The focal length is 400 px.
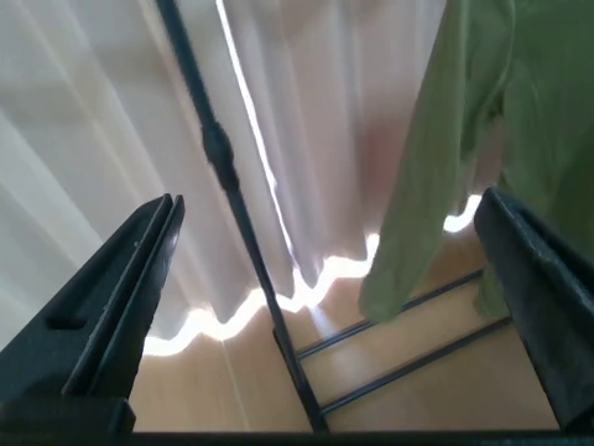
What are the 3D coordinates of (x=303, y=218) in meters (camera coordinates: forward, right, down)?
(0.981, 0.016, -0.011)

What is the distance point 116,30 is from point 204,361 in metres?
0.876

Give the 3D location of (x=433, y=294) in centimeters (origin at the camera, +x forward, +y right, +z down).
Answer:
(115.8, 39.5, 20.5)

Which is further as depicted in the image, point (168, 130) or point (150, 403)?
point (150, 403)

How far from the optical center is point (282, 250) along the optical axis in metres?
1.028

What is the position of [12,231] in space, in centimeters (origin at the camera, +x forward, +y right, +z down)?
(74.7, -53.5, 1.5)

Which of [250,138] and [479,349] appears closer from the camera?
[250,138]

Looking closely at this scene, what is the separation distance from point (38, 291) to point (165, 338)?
1.212 feet

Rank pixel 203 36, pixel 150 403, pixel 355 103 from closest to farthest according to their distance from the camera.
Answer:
pixel 203 36
pixel 355 103
pixel 150 403

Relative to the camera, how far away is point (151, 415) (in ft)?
3.498

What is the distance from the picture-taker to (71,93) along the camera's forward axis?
24.58 inches

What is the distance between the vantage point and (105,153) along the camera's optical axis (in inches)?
28.02

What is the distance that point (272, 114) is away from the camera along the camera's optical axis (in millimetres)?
751

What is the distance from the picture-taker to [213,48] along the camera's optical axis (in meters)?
0.636

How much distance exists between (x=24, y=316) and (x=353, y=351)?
800 millimetres

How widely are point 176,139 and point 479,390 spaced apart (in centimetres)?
91.6

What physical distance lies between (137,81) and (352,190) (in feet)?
1.788

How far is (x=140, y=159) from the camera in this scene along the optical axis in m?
0.733

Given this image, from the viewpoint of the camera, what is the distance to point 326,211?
3.310ft

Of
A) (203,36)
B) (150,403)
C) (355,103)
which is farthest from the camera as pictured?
(150,403)

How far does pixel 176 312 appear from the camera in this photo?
107.5cm

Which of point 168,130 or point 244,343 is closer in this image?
point 168,130

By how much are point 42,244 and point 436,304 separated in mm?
989
